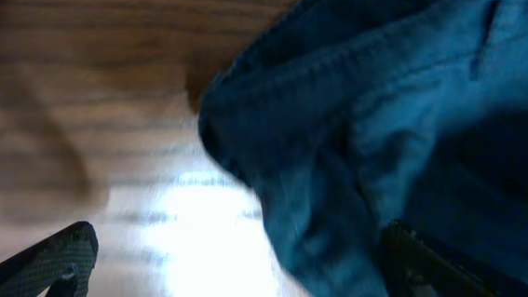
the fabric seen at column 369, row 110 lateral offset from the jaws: 4.6 cm to the right.
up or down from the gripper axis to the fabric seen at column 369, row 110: Up.
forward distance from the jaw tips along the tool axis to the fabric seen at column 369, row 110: 2.7 cm.
